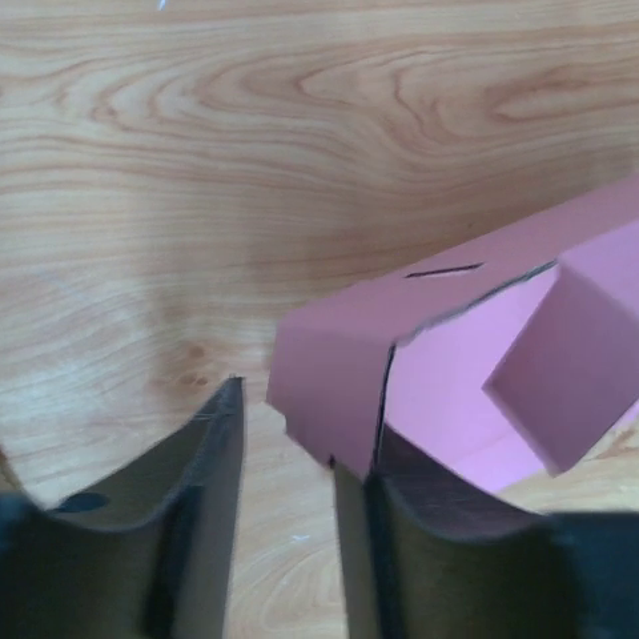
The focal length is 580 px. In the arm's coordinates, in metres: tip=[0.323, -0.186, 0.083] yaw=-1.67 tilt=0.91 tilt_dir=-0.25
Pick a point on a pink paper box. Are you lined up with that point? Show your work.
Pink paper box: at (629, 276)
Going straight down, the gripper lands at: (250, 370)
Error right in the picture ≈ 0.040 m
Error up in the picture ≈ 0.026 m
Picture right, in the arm's axes = (cos(yaw), sin(yaw)) = (cos(-1.67), sin(-1.67)) = (-0.099, -0.995)
Picture up, in the arm's axes = (-sin(yaw), cos(yaw)) = (0.995, -0.099)
Move = error right × picture right + error up × picture up = 0.040 × (-0.099, -0.995) + 0.026 × (0.995, -0.099) = (0.022, -0.042) m
Target = tip + move = (0.323, -0.186) + (0.022, -0.042) = (0.345, -0.228) m
Distance to move = √(0.022² + (-0.042)²) = 0.047 m
Lined up (within 0.02 m)? 0.047 ≥ 0.02, so no
